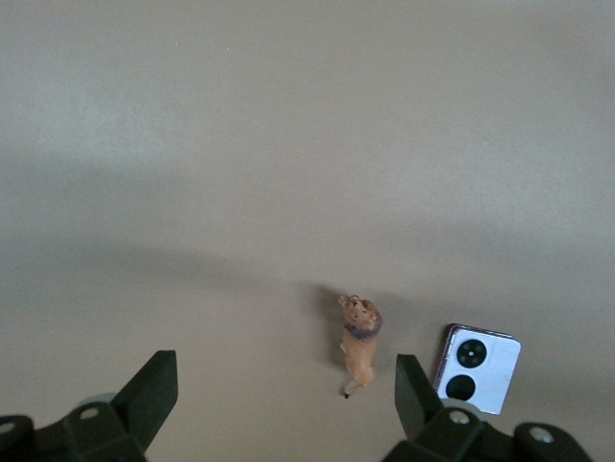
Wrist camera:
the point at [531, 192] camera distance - 37.2 centimetres
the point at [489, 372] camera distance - 38.3 centimetres
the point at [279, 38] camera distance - 34.6 centimetres
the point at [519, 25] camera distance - 34.9 centimetres
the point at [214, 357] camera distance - 38.8 centimetres
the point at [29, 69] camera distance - 34.4 centimetres
